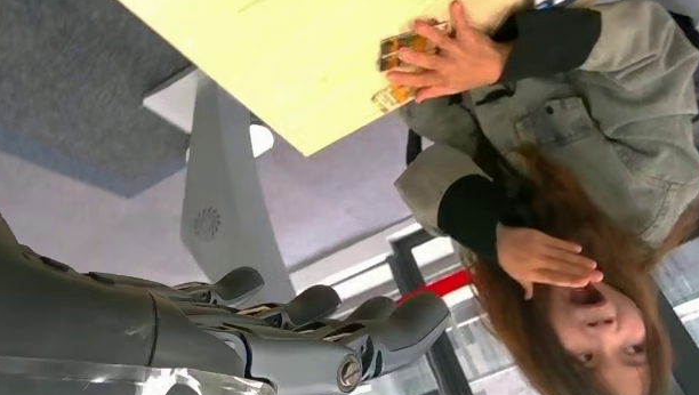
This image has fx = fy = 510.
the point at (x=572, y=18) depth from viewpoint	625 millimeters.
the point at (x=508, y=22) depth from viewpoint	651 millimeters.
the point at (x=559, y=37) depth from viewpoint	631 millimeters.
